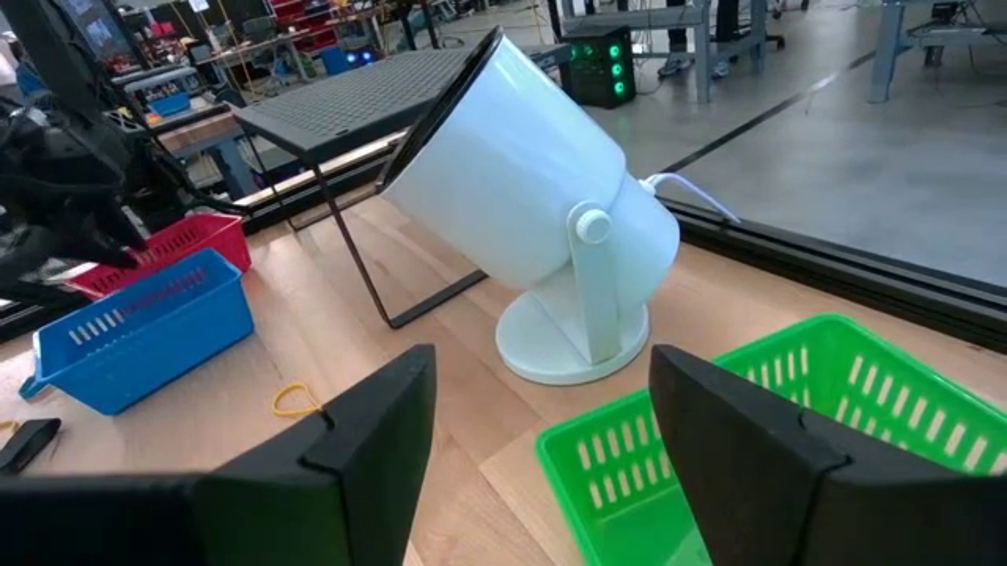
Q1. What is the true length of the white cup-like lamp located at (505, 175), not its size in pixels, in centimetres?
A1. About 19.6 centimetres.

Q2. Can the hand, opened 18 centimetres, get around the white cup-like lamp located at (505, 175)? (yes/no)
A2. Yes

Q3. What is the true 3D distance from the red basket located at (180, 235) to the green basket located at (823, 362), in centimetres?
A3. Around 65.3 centimetres.

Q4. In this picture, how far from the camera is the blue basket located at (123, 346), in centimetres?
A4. The depth is 38.1 centimetres.

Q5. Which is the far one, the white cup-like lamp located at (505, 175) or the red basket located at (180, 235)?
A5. The red basket lies farther out.

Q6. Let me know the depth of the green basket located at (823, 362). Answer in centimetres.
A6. Looks like 23.5 centimetres.

